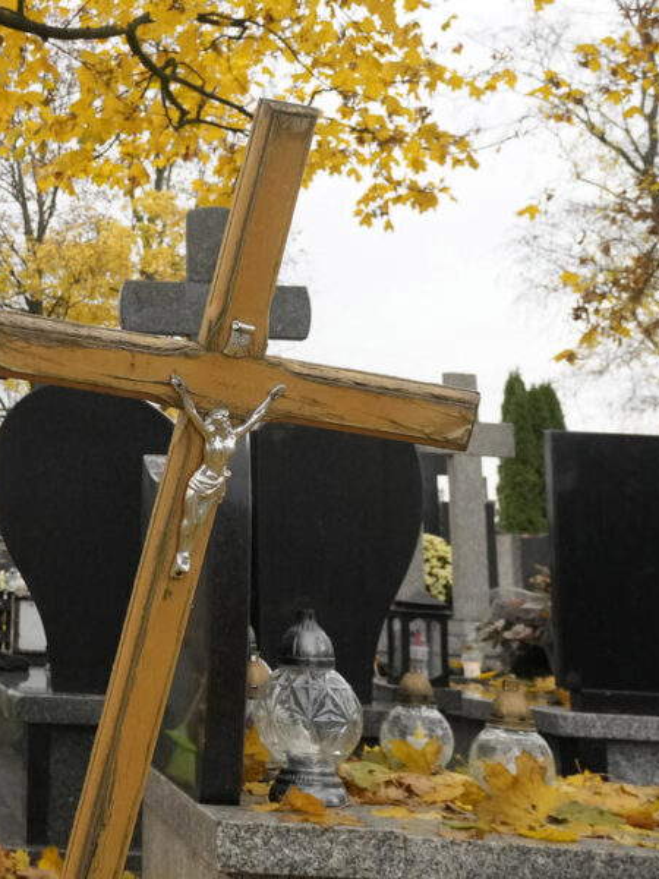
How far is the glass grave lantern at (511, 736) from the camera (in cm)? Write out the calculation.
Opposite edges: (511, 677), (511, 774)
True size ≈ 26.9 cm
Apparent size = 774 − 677 = 97 px
Focal length ≈ 1270 px
Depth = focal length × true size / apparent size = 1270 × 26.9 / 97 = 352.2 cm
